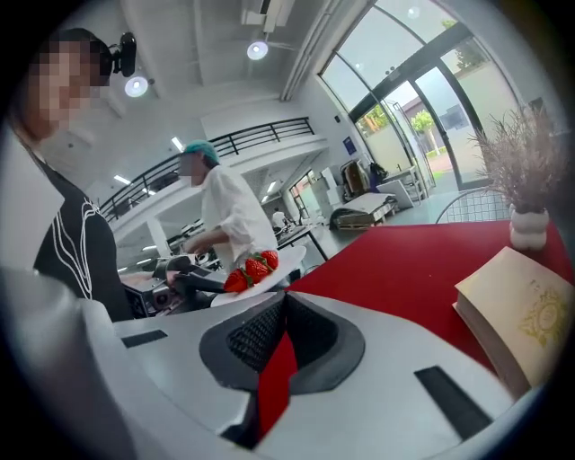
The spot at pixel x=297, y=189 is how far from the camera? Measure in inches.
230 inches
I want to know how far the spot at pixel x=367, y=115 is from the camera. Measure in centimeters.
249 centimeters
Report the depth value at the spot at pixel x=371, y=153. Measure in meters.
2.95 meters
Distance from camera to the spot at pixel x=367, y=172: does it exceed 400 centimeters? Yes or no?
No
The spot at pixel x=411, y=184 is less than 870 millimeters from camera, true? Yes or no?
No
